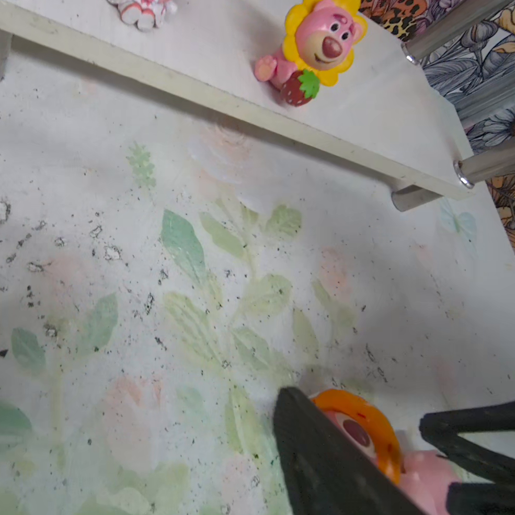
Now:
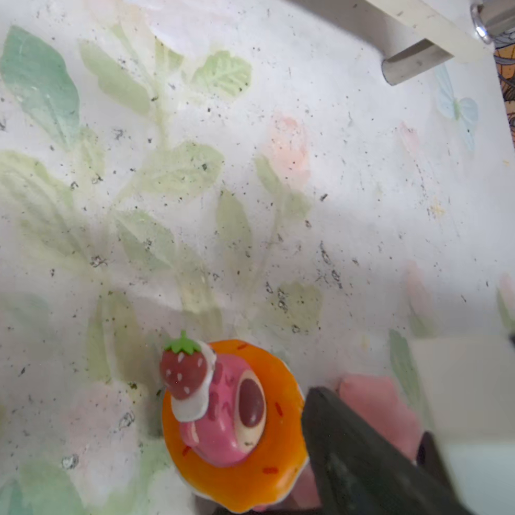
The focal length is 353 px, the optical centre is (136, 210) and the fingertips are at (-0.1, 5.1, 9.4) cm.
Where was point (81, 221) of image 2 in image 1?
[214, 336]
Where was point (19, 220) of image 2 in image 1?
[181, 337]
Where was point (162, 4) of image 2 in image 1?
[242, 179]
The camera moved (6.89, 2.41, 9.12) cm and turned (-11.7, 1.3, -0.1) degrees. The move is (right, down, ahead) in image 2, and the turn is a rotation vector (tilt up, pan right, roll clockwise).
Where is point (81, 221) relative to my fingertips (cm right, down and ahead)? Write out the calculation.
In image 1: (214, 336)
Lens distortion: small
Without the rotation = (214, 336) rotated by (11.7, -1.3, 0.1) degrees = (202, 259)
Parallax in x = 202 − 81 = 121 px
Pixels from centre = 202 − 136 = 66 px
Depth = (focal length × move right − pixels from centre × move ahead) ÷ parallax = (353 × 6.89 − 66 × 9.12) ÷ 121 = (2432.17 − 601.92) ÷ 121 = 1830.25 ÷ 121 = 15.1 cm
Right of the camera = (x − centre x) × depth ÷ focal length = (81 − 136) × 15.1 ÷ 353 = -2.4 cm
Down from the camera = (y − centre y) × depth ÷ focal length = (221 − 210) × 15.1 ÷ 353 = 0.5 cm
Offset = (right, down, depth) − fingertips = (-2.4, 0.5, 15.1) − (-0.1, 5.1, 9.4) = (-2.3, -4.6, 5.7) cm
Between the fingers? no
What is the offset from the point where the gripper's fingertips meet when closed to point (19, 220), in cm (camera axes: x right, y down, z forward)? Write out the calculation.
In image 1: (181, 337)
Lens distortion: small
Without the rotation = (181, 337) rotated by (11.7, -1.3, 0.1) degrees = (171, 260)
Parallax in x = 171 − 19 = 152 px
Pixels from centre = 171 − 136 = 35 px
Depth = (focal length × move right − pixels from centre × move ahead) ÷ parallax = (353 × 6.89 − 35 × 9.12) ÷ 152 = (2432.17 − 319.2) ÷ 152 = 2112.97 ÷ 152 = 13.9 cm
Right of the camera = (x − centre x) × depth ÷ focal length = (19 − 136) × 13.9 ÷ 353 = -4.6 cm
Down from the camera = (y − centre y) × depth ÷ focal length = (220 − 210) × 13.9 ÷ 353 = 0.4 cm
Offset = (right, down, depth) − fingertips = (-4.6, 0.4, 13.9) − (-0.1, 5.1, 9.4) = (-4.5, -4.7, 4.5) cm
Between the fingers? no
